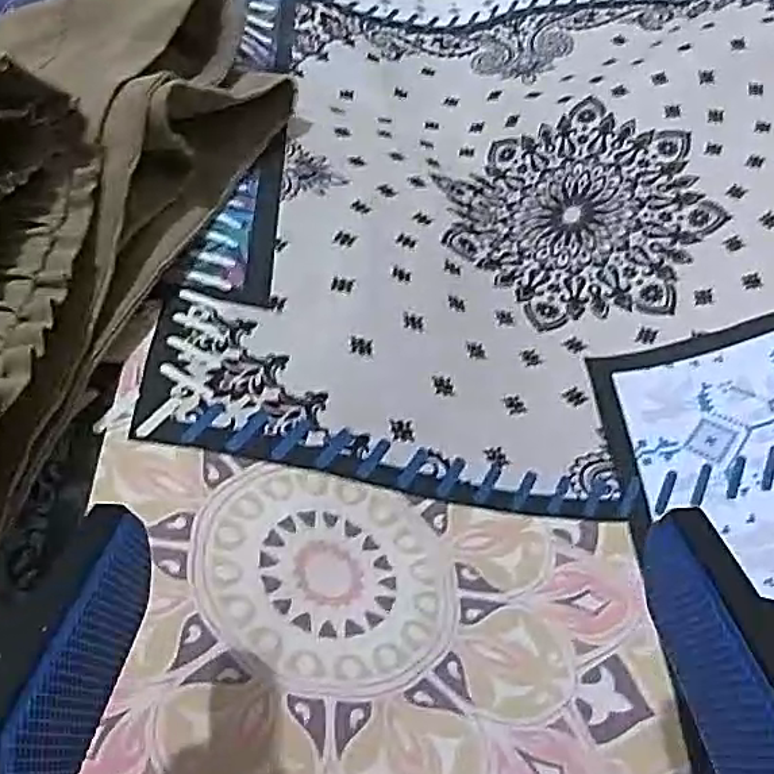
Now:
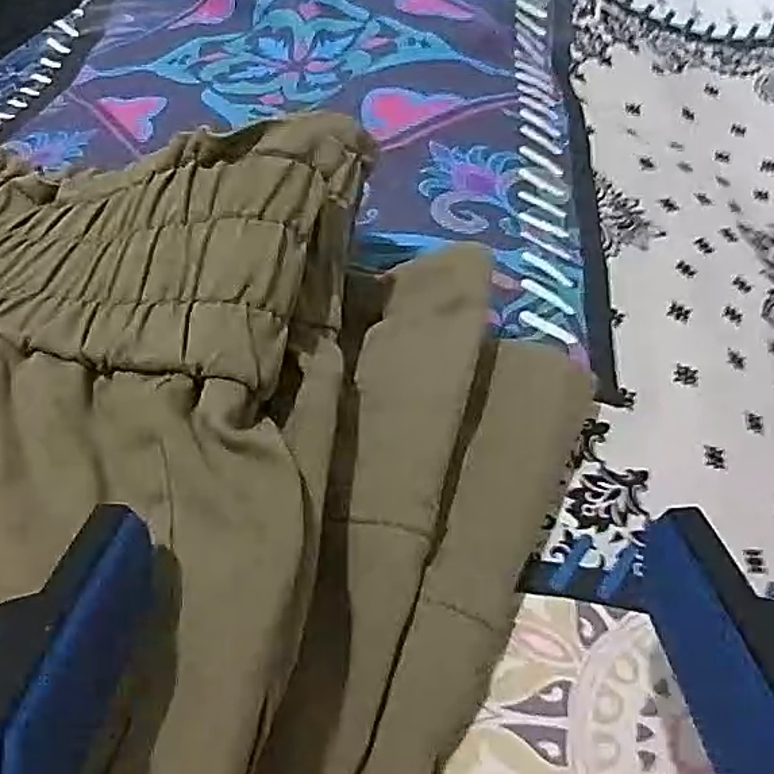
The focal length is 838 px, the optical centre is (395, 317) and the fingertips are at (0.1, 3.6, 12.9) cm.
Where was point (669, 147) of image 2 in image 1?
[375, 121]
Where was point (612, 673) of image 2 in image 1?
[235, 509]
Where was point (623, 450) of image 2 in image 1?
[266, 341]
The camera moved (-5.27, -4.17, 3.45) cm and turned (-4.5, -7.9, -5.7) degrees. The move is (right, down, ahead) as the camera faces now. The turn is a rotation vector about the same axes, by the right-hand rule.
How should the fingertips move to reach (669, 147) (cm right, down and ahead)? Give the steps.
In image 1: (375, 121)
Lens distortion: too large to triangulate
Depth by eye ≈ 29.1 cm
Right of the camera ≈ 10.0 cm
Down from the camera ≈ -6.2 cm
From the fingertips = (right, down, depth) - fingertips = (10.0, -6.2, 29.1) - (0.1, 3.6, 12.9) = (9.9, -9.8, 16.2) cm
Is that point where the fingertips would close? no
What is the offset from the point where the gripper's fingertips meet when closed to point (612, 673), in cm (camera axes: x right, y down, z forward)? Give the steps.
In image 1: (235, 509)
Lens distortion: too large to triangulate
Depth by eye ≈ 14.2 cm
Right of the camera ≈ 4.0 cm
Down from the camera ≈ 6.6 cm
From the fingertips = (right, down, depth) - fingertips = (4.0, 6.6, 14.2) - (0.1, 3.6, 12.9) = (3.9, 3.0, 1.3) cm
Is that point where the fingertips would close? no
